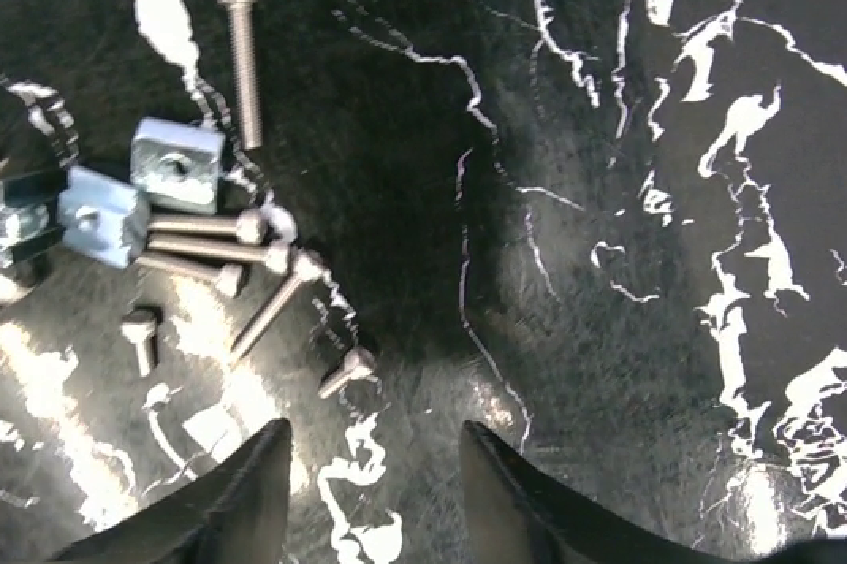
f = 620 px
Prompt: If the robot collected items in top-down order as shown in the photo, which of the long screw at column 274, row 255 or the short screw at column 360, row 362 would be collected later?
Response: the short screw

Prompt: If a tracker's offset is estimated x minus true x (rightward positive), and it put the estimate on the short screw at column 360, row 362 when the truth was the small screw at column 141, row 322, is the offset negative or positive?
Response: positive

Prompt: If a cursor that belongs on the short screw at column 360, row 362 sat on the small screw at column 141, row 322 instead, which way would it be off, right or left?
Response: left

